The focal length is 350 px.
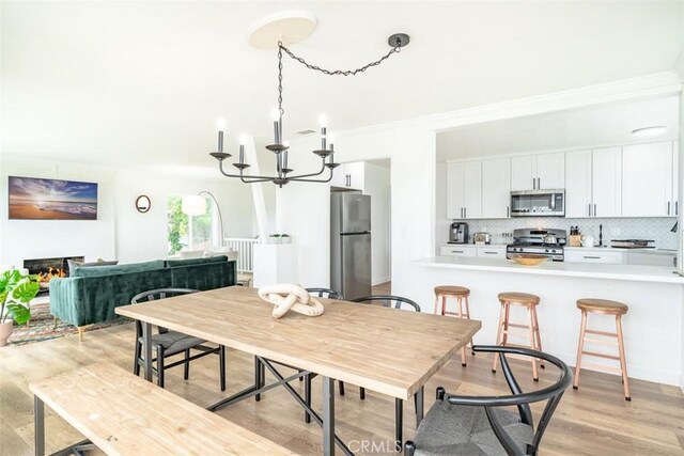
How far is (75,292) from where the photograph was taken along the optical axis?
3.71m

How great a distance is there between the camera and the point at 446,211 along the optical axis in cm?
638

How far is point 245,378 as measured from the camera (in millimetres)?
2895

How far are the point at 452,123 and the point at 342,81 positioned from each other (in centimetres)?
143

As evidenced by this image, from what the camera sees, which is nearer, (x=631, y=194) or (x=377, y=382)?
(x=377, y=382)

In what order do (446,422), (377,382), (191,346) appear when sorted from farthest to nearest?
1. (191,346)
2. (446,422)
3. (377,382)

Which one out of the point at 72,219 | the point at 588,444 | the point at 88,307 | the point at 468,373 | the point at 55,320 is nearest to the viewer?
the point at 588,444

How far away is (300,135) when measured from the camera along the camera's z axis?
15.2 feet

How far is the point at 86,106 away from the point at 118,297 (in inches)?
81.4

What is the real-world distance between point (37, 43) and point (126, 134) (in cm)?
250

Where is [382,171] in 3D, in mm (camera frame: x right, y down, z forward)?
(847, -1197, 7387)

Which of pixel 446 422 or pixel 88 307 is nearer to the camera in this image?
pixel 446 422

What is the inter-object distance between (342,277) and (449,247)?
211 cm

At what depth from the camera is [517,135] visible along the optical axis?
445cm

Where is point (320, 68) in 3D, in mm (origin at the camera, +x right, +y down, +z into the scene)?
(-163, -1188, 2607)

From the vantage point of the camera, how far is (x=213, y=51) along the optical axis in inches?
92.9

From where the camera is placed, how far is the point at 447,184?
20.6 feet

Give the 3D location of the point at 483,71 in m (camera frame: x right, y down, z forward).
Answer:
(1.08, -1.20, 2.66)

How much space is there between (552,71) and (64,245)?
796cm

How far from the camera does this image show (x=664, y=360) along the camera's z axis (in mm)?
2766

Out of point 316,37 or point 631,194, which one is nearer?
point 316,37

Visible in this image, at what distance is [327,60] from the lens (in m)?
2.49

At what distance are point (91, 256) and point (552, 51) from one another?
8012 mm
